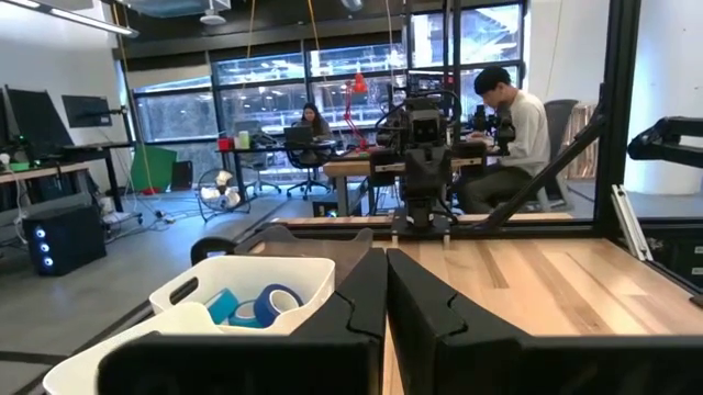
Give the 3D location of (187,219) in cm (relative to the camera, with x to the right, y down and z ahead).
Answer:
(-199.1, 22.5, 423.7)

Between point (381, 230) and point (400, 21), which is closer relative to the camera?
point (381, 230)

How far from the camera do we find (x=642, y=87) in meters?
3.14

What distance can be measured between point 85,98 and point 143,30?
5.570 feet

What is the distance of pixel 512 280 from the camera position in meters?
0.55

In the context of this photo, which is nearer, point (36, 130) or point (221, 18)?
point (36, 130)

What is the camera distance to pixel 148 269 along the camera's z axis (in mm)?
2905

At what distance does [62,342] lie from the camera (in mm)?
1948

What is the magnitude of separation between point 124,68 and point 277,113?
230.9cm

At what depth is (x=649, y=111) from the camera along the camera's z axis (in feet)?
10.30

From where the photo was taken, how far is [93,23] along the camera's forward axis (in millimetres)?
3995

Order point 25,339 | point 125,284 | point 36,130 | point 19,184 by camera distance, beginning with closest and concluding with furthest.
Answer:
point 25,339 → point 125,284 → point 19,184 → point 36,130

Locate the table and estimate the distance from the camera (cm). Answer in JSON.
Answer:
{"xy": [527, 288], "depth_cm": 52.8}

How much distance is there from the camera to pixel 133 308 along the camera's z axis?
2272 mm

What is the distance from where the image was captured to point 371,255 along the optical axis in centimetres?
9.9

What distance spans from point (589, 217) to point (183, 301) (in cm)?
77.0

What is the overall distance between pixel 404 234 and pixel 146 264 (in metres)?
2.95

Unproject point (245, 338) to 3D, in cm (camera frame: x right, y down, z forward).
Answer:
(-1.1, 1.4, 3.5)
